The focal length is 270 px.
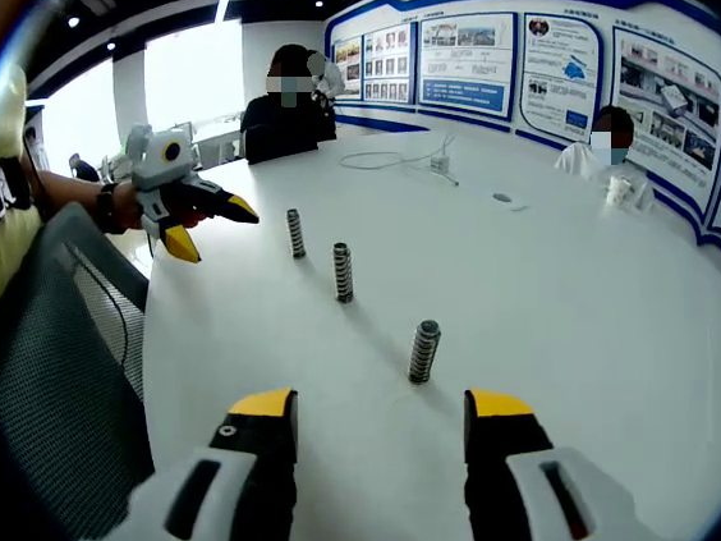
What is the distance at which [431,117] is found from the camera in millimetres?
2476

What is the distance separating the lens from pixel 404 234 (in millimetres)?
348

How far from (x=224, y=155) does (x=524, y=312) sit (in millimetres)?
2219

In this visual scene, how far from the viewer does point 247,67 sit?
10.041 feet

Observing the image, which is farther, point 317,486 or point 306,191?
point 306,191

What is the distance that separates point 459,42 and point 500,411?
284.1 centimetres

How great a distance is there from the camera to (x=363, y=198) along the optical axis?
44.6 centimetres

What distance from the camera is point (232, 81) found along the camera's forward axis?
119.19 inches

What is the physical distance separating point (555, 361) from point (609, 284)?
18.9 cm

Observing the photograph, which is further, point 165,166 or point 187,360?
point 165,166

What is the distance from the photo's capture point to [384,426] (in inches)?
6.17

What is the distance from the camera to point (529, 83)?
55.53 inches

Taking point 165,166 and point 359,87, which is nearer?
point 165,166

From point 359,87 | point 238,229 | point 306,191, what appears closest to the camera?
point 238,229

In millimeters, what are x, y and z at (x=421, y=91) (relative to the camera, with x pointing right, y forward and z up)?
(624, 2415, 1952)

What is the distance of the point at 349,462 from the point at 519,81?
8.044ft

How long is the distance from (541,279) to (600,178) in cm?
99.0

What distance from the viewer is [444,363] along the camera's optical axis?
0.632 ft

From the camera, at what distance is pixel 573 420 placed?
0.132m

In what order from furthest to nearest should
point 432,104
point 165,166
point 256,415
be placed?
point 432,104
point 165,166
point 256,415

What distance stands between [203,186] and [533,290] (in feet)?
1.337

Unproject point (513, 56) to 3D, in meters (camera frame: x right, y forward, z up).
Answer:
(1.184, 1.387, 1.728)

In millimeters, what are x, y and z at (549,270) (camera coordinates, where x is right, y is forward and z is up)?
(234, 277, -1)
